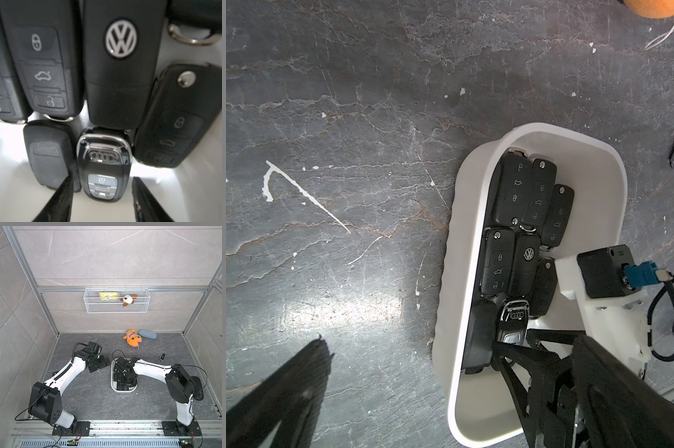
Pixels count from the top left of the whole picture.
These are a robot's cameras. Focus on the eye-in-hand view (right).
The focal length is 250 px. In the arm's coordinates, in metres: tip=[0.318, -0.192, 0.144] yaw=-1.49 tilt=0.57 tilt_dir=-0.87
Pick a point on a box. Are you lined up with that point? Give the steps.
Box: pixel (598, 185)
Going straight down, the gripper lands at: (379, 256)
Offset right in the picture: about 0.207 m
Offset up in the picture: about 0.050 m
Picture right, in the arm's axes = (cos(yaw), sin(yaw)) = (cos(-1.49), sin(-1.49)) = (0.081, -0.997)
Picture up, in the arm's axes = (-sin(yaw), cos(yaw)) = (0.997, 0.081)
Move = offset right * picture right + offset up * picture up = 0.207 * (0.081, -0.997) + 0.050 * (0.997, 0.081) = (0.067, -0.202) m
Target = tip + move = (0.318, -0.192) + (0.067, -0.202) = (0.385, -0.394) m
Distance to move = sqrt(0.067^2 + (-0.202)^2) = 0.213 m
Lined up (within 0.02 m)? 0.213 >= 0.02, so no
